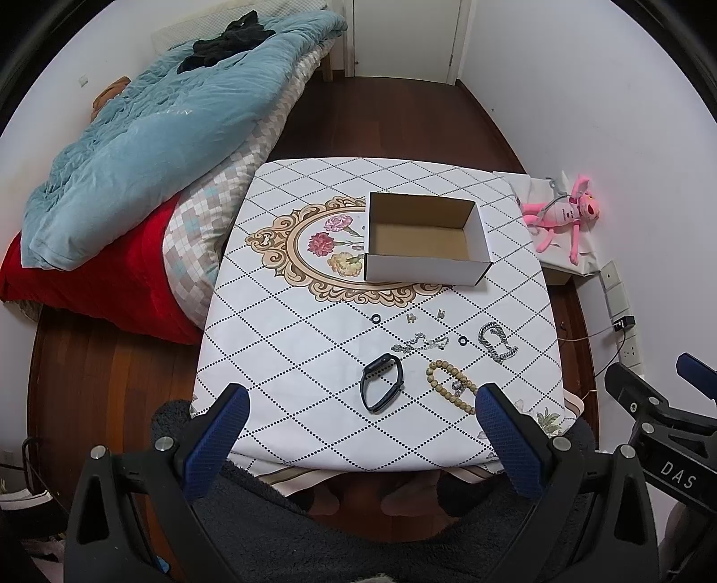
<question>Give me the range from the camera to the blue duvet at x=157, y=135. Report lengths in centimetres.</question>
<answer>The depth is 34.2 cm.</answer>
<question>How far into the scene is the empty white cardboard box at x=426, y=238, counting from the camera (centimetres)?</question>
<answer>It's roughly 43.4 cm from the lens.</answer>
<question>Which is the closer of the two, the patterned tablecloth at x=287, y=350 or pixel x=282, y=101?</question>
<answer>I'd say the patterned tablecloth at x=287, y=350.</answer>
<question>If you measured straight from the blue duvet at x=157, y=135 to the patterned tablecloth at x=287, y=350 with a ruler, what would you get (centimetres)?</question>
<answer>I'd say 48.5 cm.</answer>
<question>Quick one: depth of pixel x=133, y=312 (centimetres)?</question>
<answer>50.3 cm from the camera.</answer>
<question>Say whether pixel x=484, y=186 is located less than 80 cm from the camera that shot this. (Y/N)</question>
<answer>Y</answer>
<question>How far into the scene is pixel x=542, y=165, counting from the camera (centimetres)?</question>
<answer>Roughly 91.6 cm from the viewpoint.</answer>
<question>Let me know whether pixel x=459, y=215 is farther from the camera than 20 cm. (Y/N)</question>
<answer>Y</answer>
